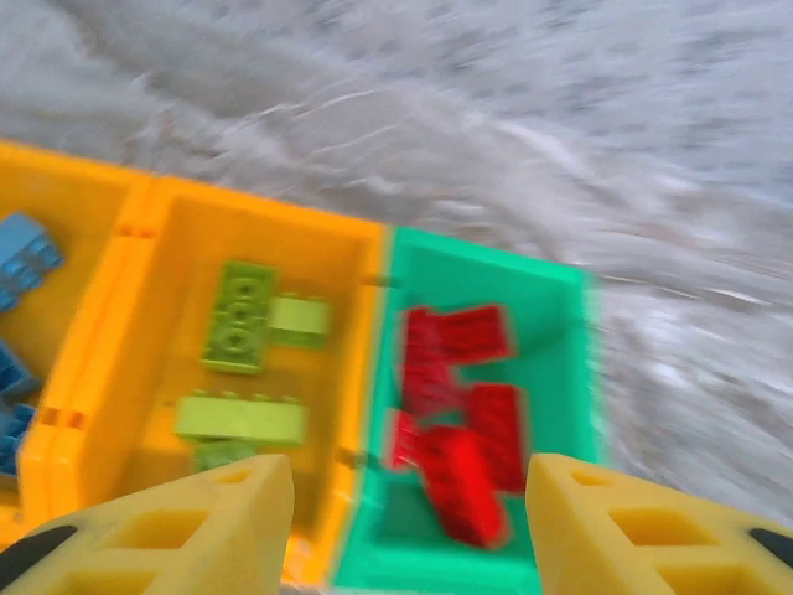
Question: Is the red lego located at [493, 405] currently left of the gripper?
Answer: No

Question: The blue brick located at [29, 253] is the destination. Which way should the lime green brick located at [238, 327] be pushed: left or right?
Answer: Left

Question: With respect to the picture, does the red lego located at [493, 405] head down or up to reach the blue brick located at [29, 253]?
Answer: Up

